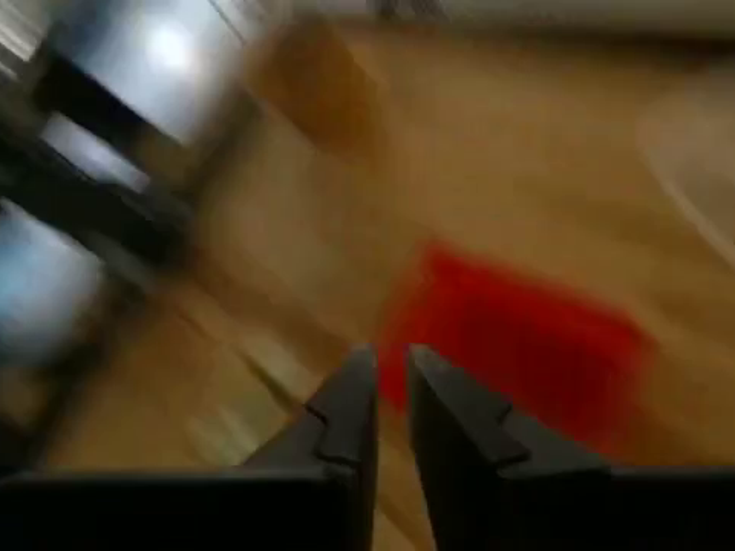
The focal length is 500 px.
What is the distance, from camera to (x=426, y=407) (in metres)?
0.087

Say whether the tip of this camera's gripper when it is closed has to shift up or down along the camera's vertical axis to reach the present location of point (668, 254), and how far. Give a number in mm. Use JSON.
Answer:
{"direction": "up", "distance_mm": 32}

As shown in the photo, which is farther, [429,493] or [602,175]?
[602,175]

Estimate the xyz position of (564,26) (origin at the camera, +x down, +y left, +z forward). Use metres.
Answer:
(-0.204, -0.160, 0.412)

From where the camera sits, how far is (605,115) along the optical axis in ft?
1.218

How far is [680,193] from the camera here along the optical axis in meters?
0.328

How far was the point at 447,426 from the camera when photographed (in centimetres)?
7.6

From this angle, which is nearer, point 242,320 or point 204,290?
point 242,320

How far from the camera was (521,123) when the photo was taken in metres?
0.405

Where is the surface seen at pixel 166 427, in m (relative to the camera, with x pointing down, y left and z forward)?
(0.156, 0.206, 0.496)

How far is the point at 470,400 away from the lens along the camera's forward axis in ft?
0.256

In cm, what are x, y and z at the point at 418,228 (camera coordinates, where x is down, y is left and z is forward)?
(-3.9, -4.2, 42.2)

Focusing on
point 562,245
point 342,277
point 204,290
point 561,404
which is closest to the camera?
point 561,404

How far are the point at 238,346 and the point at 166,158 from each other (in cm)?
31.6

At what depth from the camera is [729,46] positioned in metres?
0.342

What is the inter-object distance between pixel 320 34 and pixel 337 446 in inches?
19.36

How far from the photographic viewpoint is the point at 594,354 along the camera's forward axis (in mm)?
321

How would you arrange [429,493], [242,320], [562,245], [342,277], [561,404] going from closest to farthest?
[429,493] → [561,404] → [562,245] → [342,277] → [242,320]

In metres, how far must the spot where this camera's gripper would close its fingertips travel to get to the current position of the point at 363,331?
0.309

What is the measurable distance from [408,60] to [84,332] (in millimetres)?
511

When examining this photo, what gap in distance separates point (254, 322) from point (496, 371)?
0.242 meters

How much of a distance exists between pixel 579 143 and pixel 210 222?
0.391 m

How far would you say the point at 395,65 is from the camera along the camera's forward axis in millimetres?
496

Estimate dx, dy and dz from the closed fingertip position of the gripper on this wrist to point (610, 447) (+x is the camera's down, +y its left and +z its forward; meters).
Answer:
(0.084, -0.139, 0.191)

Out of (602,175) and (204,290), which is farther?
(204,290)

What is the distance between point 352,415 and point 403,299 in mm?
336

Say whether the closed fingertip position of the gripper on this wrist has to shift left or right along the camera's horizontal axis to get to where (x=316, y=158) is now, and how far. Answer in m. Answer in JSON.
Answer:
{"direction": "left", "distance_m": 0.060}
